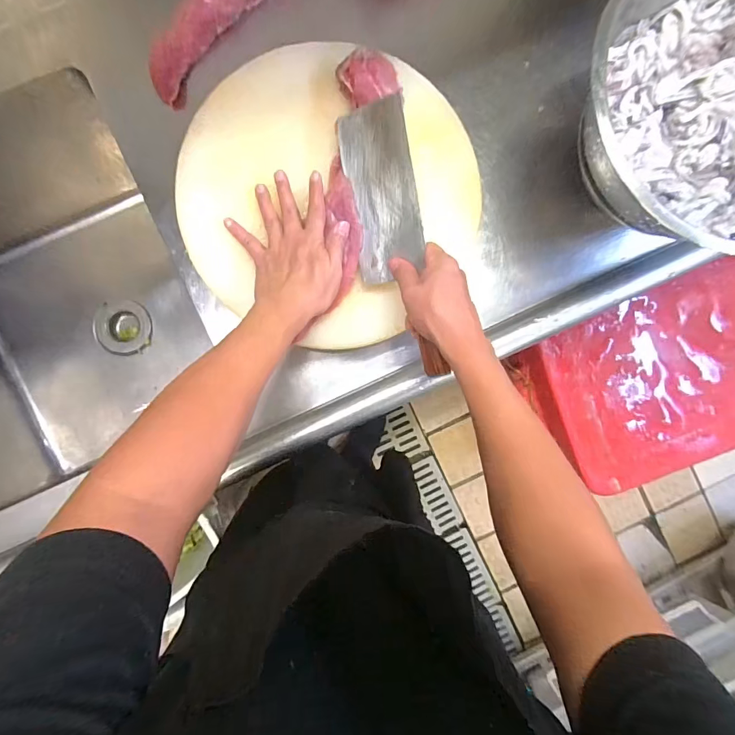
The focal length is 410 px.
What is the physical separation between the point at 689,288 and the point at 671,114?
0.531 metres

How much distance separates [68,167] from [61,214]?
4.40 inches

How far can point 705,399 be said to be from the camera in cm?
87.5

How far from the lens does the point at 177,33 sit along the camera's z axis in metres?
0.530

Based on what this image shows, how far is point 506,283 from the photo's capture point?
23.34 inches

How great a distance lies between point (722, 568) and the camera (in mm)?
1298

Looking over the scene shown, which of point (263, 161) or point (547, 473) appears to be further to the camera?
point (263, 161)

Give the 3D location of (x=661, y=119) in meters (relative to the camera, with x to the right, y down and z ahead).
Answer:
(0.331, -0.280, 0.467)

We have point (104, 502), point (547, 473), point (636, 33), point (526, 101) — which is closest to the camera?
point (104, 502)

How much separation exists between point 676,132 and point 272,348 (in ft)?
1.690

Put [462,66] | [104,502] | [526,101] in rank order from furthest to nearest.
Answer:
[462,66] → [526,101] → [104,502]

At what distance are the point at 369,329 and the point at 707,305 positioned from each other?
79.7 centimetres

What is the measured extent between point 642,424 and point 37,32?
1.219 m

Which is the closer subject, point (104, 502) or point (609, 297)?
point (104, 502)

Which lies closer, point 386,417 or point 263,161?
point 263,161

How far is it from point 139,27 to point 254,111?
0.876ft

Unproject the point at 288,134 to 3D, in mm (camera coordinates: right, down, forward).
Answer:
(-95, -280, 497)

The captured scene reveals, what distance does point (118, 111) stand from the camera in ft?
2.100

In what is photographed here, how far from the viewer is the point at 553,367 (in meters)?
0.851

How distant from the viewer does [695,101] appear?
465 millimetres

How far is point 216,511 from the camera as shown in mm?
842

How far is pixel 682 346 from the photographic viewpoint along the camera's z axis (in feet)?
2.871

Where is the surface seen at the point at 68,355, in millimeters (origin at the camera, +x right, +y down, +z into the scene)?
(-633, -26, 876)
